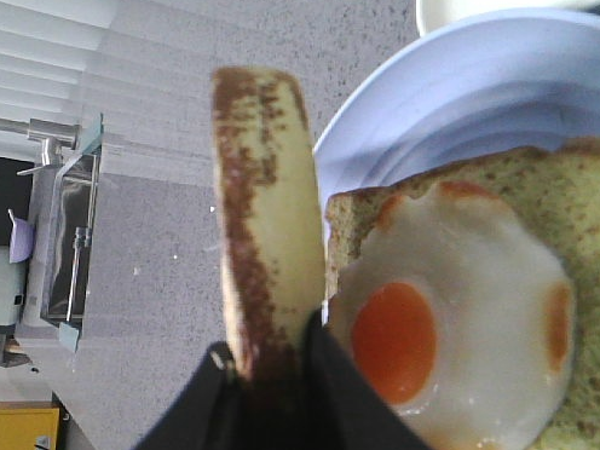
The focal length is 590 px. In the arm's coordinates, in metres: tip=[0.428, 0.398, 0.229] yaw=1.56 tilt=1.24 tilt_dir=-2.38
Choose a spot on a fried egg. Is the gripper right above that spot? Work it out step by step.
Fried egg: pixel (453, 307)
Spot straight below the gripper: (552, 396)
Offset right in the picture ≈ -0.023 m
Offset up in the picture ≈ 0.026 m
Picture right, in the arm's axes = (cos(yaw), sin(yaw)) = (cos(1.56), sin(1.56)) = (0.011, 1.000)
Picture up, in the arm's axes = (-sin(yaw), cos(yaw)) = (-1.000, 0.011)
Move = offset right × picture right + offset up × picture up = -0.023 × (0.011, 1.000) + 0.026 × (-1.000, 0.011) = (-0.026, -0.023) m
Goal = tip + move = (0.428, 0.398) + (-0.026, -0.023) = (0.402, 0.375) m
Length of the move = √((-0.026)² + (-0.023)²) = 0.035 m
Lined up (within 0.02 m)? 0.035 ≥ 0.02, so no
